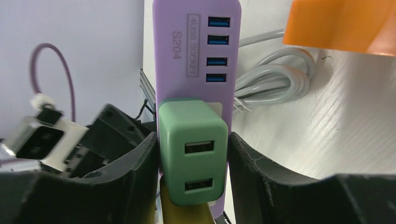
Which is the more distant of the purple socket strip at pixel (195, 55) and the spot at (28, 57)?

spot at (28, 57)

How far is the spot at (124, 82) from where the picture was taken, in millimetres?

801

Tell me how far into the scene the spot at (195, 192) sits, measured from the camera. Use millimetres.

102

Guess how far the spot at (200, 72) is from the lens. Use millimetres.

116

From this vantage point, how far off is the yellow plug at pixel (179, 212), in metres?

0.104

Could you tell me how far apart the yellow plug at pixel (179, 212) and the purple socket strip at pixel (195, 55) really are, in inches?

3.3

